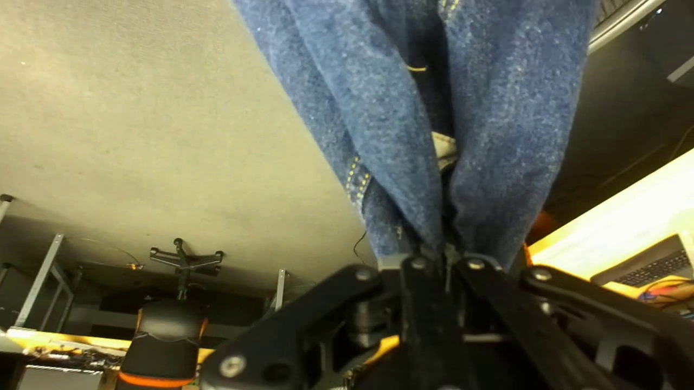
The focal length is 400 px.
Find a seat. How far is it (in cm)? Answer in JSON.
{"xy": [160, 361], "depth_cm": 293.0}
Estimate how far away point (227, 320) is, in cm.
422.2
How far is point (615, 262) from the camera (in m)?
1.347
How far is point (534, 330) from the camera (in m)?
0.089
